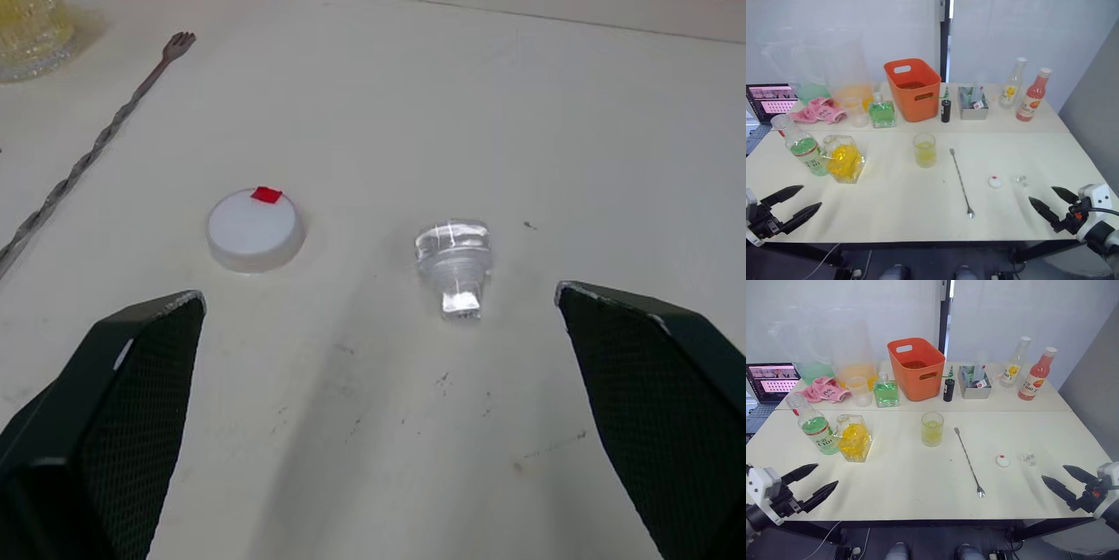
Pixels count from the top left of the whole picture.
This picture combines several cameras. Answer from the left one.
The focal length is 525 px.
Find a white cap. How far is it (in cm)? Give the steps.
Location: (255, 228)
Endpoints: (209, 245), (298, 215)
Apparent size = sqrt((298 - 209)**2 + (245 - 215)**2) = 94 px
Real size ~ 3.7 cm
Depth = focal length * real size / apparent size = 525 * 3.7 / 94 = 20.7 cm
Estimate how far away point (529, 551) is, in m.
0.134
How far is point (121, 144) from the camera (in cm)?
26.2
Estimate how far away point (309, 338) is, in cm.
18.5
